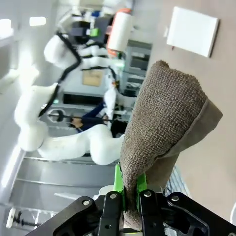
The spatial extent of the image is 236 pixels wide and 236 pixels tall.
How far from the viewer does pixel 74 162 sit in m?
3.657

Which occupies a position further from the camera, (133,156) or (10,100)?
(10,100)

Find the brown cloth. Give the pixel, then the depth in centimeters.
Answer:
(165,128), 10.7 centimeters

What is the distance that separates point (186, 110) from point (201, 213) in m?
0.060

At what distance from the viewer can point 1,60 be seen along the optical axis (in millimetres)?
2343

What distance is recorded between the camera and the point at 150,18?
10.756 ft

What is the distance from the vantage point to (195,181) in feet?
1.389

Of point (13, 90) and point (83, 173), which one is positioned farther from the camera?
point (83, 173)

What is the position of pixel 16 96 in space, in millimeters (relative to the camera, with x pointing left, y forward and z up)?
(2005, 3179, 440)

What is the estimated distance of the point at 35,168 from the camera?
3207 mm

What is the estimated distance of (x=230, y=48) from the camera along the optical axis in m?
0.320

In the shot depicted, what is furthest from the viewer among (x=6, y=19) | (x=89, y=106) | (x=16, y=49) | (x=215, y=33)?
(x=89, y=106)

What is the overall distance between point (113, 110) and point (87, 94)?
293.6cm

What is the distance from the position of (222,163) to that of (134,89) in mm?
2005

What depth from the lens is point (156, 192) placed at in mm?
104

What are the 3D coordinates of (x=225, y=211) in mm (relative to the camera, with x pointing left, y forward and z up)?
(-224, 294, -196)

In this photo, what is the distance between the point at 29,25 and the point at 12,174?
3.036 meters

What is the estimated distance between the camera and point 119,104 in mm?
2514
